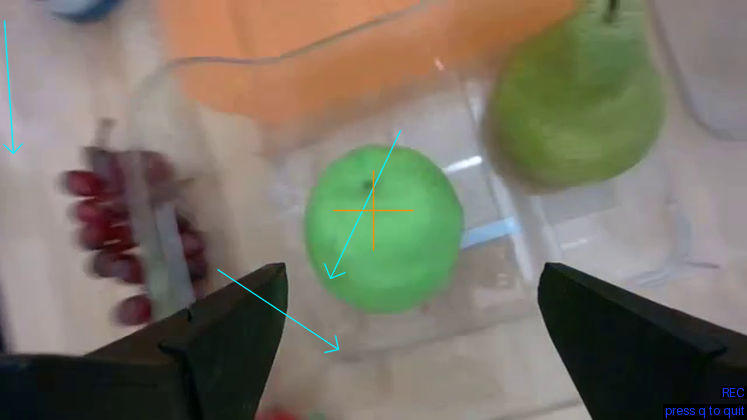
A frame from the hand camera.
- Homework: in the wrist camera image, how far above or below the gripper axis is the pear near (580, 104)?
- 4.1 cm up
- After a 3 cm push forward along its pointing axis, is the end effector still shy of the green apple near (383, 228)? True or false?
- true
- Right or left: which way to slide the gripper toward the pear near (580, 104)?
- right
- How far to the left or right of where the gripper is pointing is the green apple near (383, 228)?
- 0.7 cm to the left
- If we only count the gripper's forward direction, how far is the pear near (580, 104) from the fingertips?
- 8.3 cm
